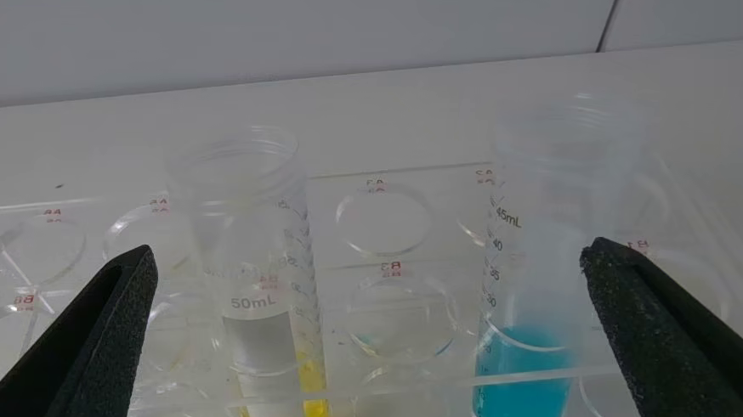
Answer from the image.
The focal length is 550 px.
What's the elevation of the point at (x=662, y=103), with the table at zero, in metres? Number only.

0.000

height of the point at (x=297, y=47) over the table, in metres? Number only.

0.021

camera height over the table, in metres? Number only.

0.204

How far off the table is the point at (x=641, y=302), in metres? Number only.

0.119

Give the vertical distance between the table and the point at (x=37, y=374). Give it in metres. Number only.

0.130

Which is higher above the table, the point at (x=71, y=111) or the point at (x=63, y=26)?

point at (x=63, y=26)

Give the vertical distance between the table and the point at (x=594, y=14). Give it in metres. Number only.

0.028

